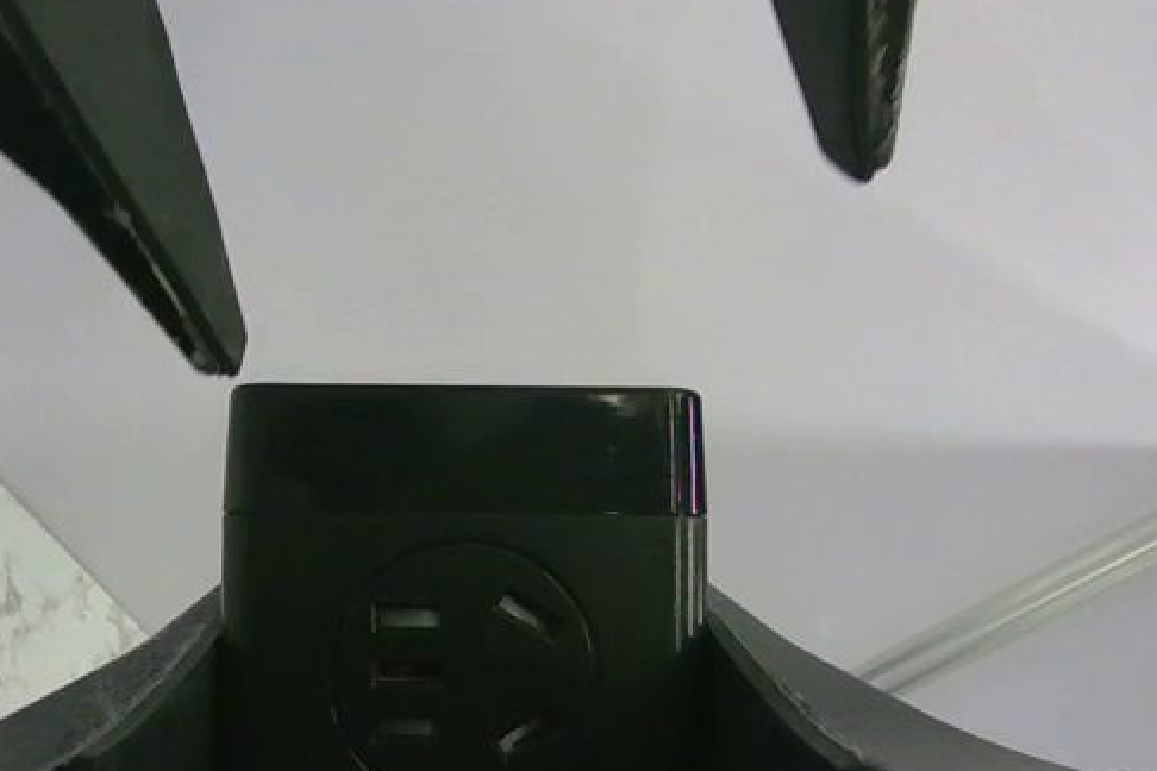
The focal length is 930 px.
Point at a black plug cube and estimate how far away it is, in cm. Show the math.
Location: (465, 686)
Opposite edges: (227, 632), (698, 632)
Span in the image = 698 - 227 = 471 px
Real span: about 5.6 cm
Distance = focal length * real span / span in the image = 930 * 5.6 / 471 = 11.1 cm
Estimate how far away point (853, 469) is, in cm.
74.0
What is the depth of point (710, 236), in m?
0.628
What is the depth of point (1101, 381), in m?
0.736
